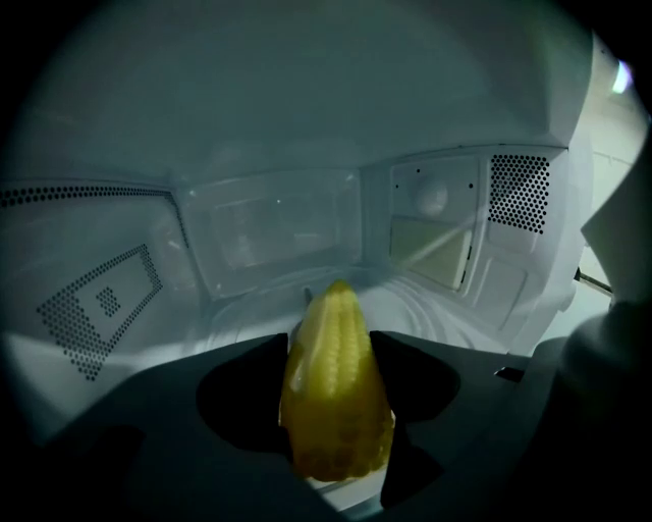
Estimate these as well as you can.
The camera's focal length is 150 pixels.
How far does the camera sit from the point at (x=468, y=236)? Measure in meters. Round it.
0.12m

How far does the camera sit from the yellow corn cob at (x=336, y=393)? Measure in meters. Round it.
0.06m

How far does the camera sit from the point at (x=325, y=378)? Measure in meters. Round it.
0.07m

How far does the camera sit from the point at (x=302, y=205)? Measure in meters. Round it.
0.24m

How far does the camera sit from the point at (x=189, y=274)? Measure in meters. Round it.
0.18m

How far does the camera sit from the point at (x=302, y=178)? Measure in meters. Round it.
0.22m

